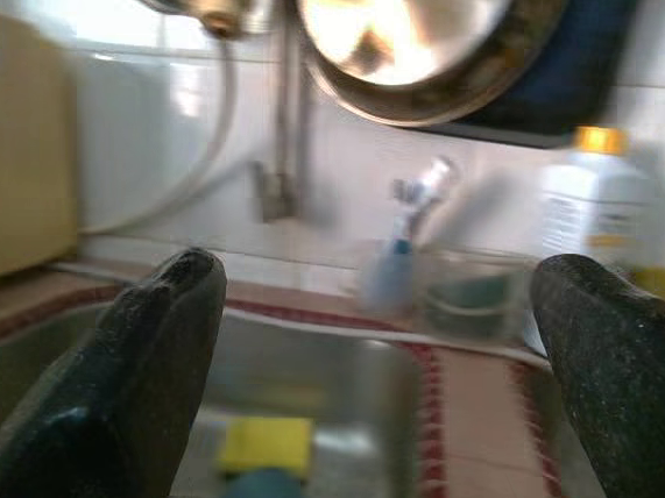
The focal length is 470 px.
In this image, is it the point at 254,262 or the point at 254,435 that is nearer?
the point at 254,435

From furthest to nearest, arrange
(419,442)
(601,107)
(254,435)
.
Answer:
(254,435) → (601,107) → (419,442)

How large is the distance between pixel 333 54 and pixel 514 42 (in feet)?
0.56

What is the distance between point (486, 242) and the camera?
53.5 centimetres

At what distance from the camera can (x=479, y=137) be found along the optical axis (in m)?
0.51

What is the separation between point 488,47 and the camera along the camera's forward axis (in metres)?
0.41

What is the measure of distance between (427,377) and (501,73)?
0.29 m

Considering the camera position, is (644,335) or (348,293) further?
(348,293)

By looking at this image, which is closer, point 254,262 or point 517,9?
point 517,9

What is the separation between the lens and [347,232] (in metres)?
0.57

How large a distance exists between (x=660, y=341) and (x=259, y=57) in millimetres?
547

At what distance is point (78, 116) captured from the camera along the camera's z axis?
0.60 m

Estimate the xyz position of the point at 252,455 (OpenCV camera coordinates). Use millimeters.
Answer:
(-83, 215, 489)

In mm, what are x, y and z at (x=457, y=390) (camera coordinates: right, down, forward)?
(105, 119, 393)

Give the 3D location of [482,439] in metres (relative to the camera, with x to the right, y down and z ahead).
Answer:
(0.106, 0.135, 0.331)

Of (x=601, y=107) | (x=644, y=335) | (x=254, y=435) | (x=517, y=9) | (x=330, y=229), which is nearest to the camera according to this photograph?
(x=644, y=335)

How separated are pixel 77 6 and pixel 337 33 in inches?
13.69

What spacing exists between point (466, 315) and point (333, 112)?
0.27 meters

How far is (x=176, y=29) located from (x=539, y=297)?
58.0cm

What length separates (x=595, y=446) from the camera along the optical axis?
77 mm

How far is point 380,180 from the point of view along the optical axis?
545 millimetres

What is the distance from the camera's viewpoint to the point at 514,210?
0.52m

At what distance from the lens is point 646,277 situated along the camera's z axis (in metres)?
0.48
